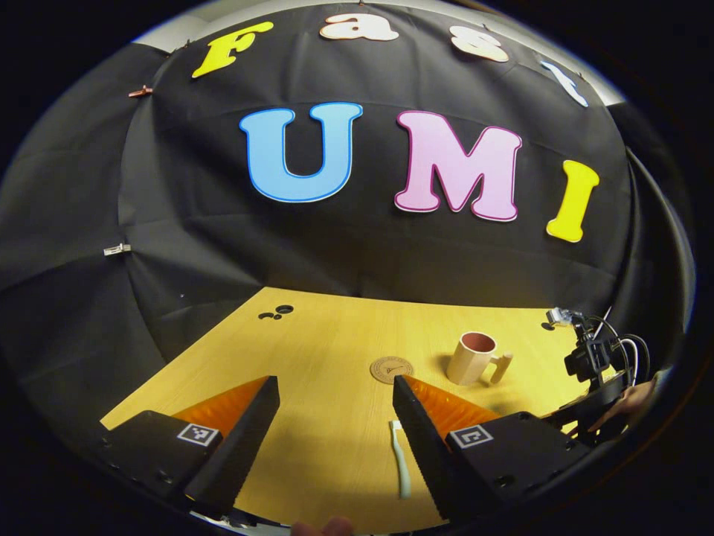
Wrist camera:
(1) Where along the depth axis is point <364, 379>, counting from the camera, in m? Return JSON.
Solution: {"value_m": 0.421}
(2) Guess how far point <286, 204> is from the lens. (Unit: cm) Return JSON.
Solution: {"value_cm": 61.8}
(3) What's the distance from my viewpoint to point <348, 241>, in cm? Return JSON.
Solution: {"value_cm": 66.1}
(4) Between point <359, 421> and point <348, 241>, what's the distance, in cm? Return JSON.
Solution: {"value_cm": 50.6}
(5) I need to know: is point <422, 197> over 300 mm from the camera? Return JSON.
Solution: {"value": true}
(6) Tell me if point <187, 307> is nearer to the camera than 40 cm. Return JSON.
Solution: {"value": false}
